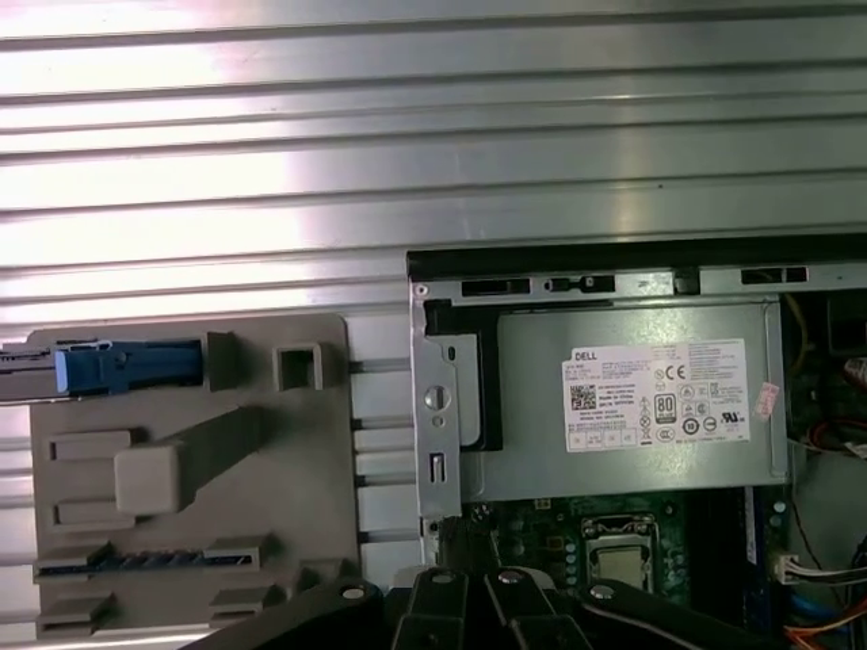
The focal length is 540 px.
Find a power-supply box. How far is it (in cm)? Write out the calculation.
Pixel: (622, 405)
Opposite edges: (615, 307), (626, 491)
Span in the image = √((626 − 615)² + (491 − 307)²) = 184 px
Real span ≈ 7.6 cm
Distance from the camera = focal length × real span ÷ span in the image = 540 × 7.6 ÷ 184 = 22.3 cm
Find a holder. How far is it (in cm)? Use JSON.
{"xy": [190, 462], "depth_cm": 24.2}
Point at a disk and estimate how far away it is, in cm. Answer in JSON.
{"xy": [128, 366], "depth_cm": 25.0}
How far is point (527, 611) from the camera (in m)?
0.098
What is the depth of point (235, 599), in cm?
34.9
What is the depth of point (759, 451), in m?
0.220
